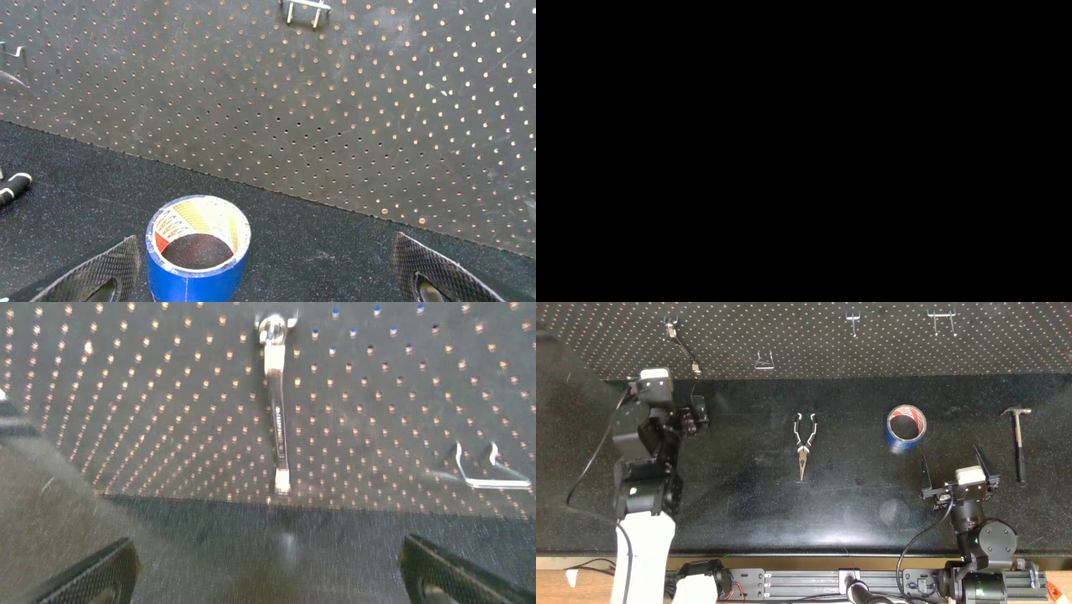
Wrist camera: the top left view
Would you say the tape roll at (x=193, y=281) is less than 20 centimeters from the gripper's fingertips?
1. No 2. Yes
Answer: 2.
